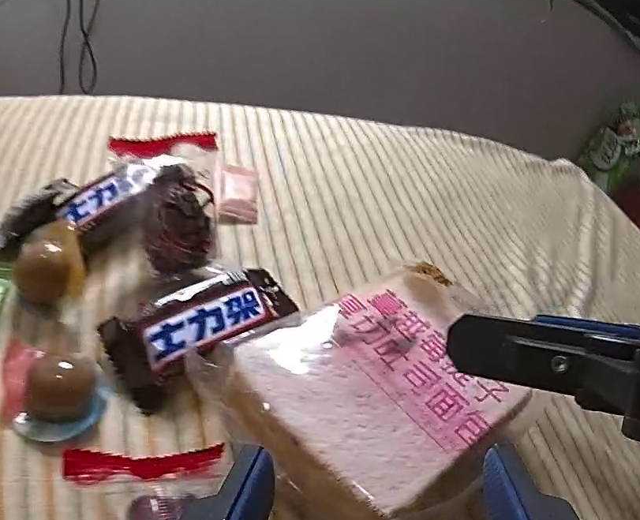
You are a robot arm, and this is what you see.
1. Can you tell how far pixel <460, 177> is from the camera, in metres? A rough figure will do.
0.37 metres
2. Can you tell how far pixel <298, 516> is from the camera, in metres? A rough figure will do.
0.15 metres
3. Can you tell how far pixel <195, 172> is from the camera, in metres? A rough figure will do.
0.21 metres
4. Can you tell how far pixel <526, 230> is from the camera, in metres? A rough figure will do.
0.35 metres
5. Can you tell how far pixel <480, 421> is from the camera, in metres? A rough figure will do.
0.15 metres
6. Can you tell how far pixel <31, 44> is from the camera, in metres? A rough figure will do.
0.53 metres
